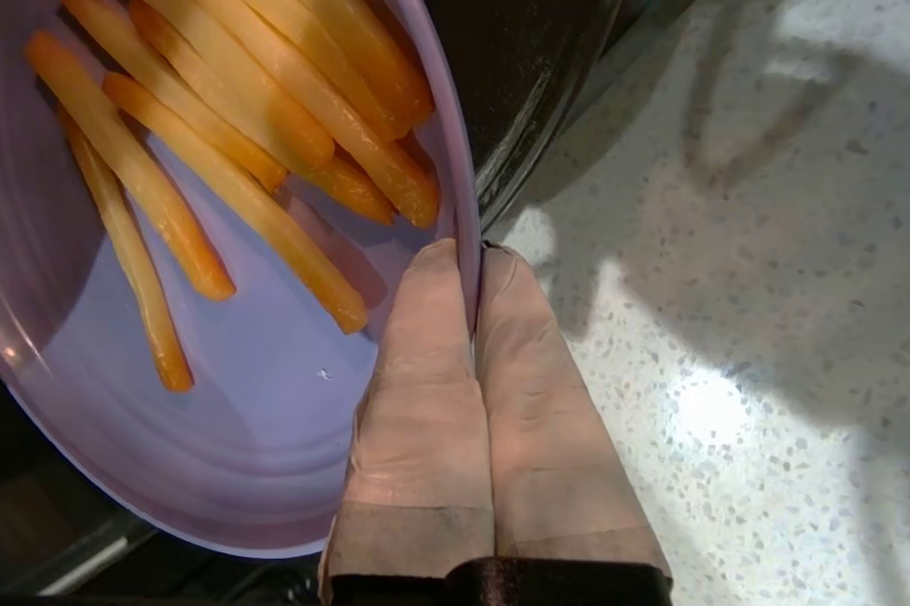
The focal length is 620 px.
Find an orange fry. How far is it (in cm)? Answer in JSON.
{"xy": [60, 71], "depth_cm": 16.2}
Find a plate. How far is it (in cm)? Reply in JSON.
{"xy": [218, 456], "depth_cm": 18.0}
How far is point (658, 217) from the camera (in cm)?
18.9
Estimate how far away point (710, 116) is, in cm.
17.4
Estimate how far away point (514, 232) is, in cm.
21.7
